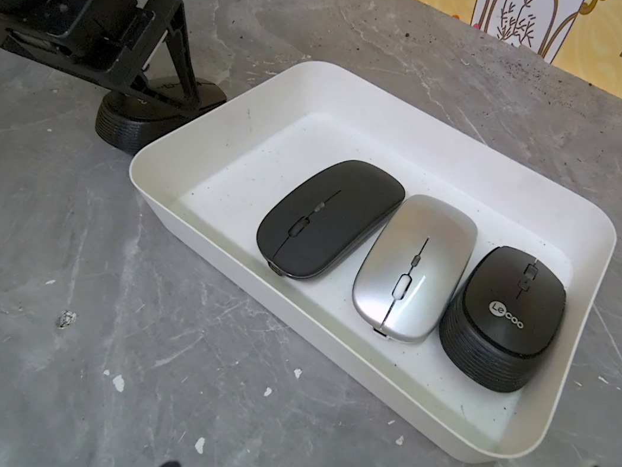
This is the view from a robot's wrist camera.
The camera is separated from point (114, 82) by 10.5 inches.
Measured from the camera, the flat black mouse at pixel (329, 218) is 10.6 inches away.
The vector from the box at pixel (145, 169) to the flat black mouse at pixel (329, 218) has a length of 4.8 inches.
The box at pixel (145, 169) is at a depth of 10.9 inches.
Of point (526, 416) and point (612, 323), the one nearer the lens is point (526, 416).
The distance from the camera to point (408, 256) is 9.7 inches.
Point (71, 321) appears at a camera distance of 9.4 inches.
